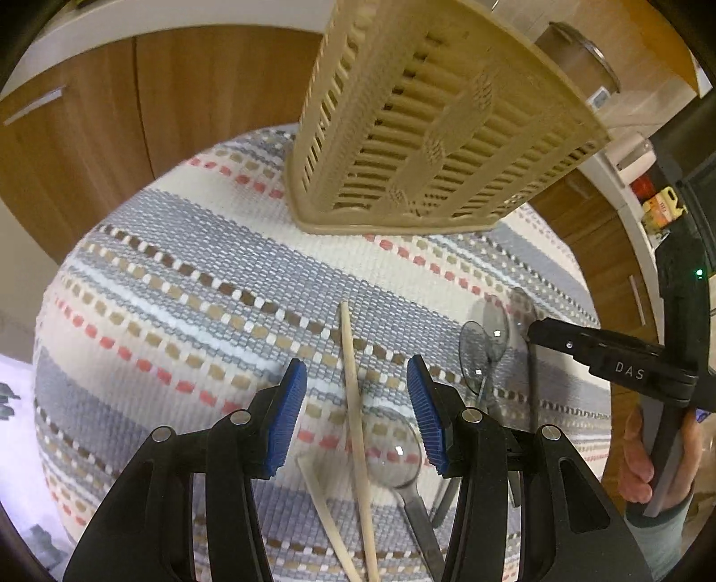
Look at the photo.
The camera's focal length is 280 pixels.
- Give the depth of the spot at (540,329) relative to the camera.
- around 17.8 cm
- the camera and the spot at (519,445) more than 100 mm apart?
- no
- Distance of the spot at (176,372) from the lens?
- around 11.1 cm
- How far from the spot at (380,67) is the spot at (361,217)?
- around 9.7 cm
